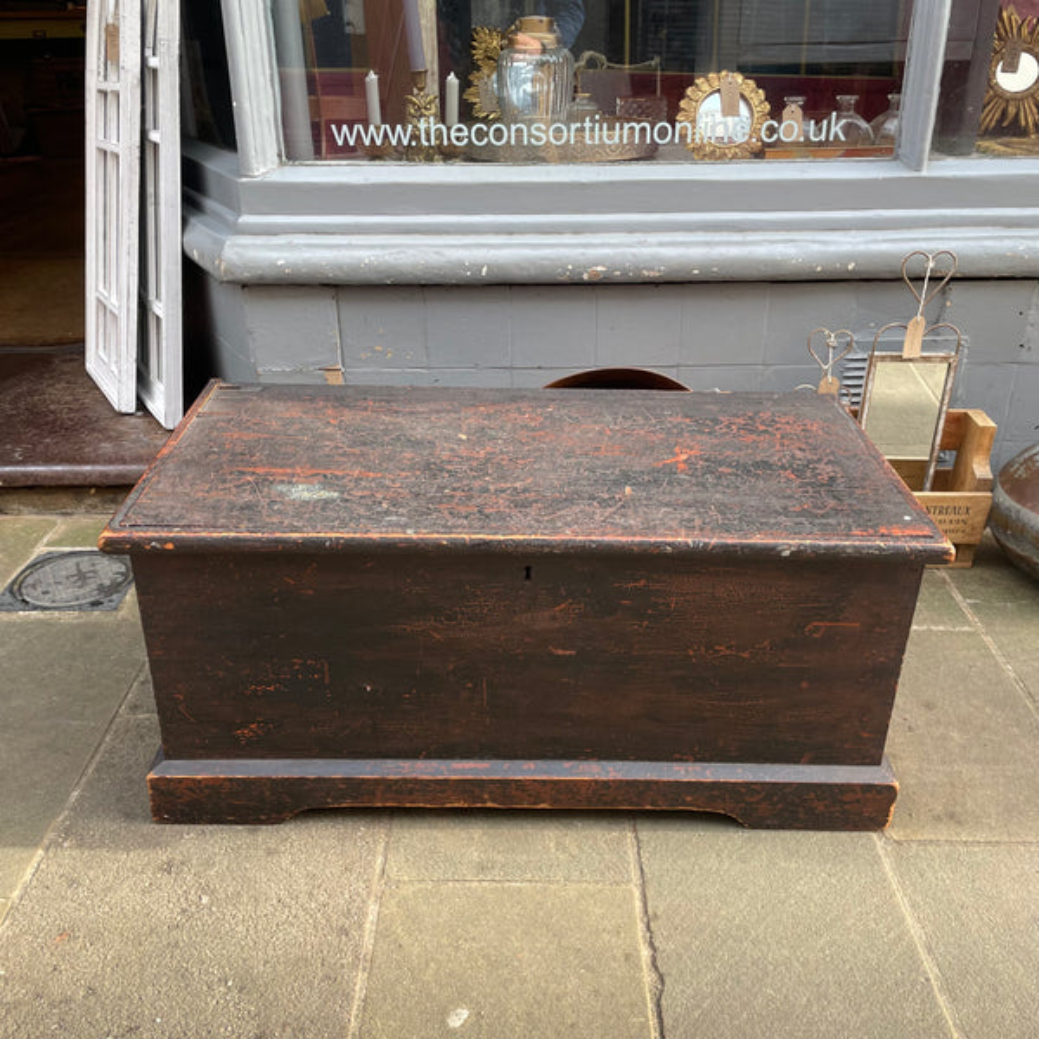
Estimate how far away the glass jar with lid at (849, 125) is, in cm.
317.2
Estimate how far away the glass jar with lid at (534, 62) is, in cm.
318.8
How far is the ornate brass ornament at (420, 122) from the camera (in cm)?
322.1
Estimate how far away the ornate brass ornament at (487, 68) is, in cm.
320.1
